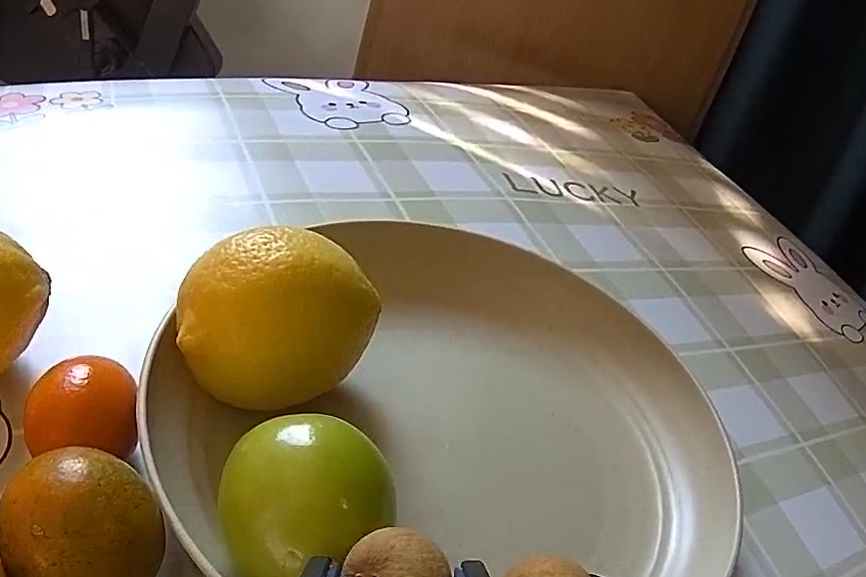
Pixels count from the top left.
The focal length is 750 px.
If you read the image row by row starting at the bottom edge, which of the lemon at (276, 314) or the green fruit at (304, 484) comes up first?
the green fruit
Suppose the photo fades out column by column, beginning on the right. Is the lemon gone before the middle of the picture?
no
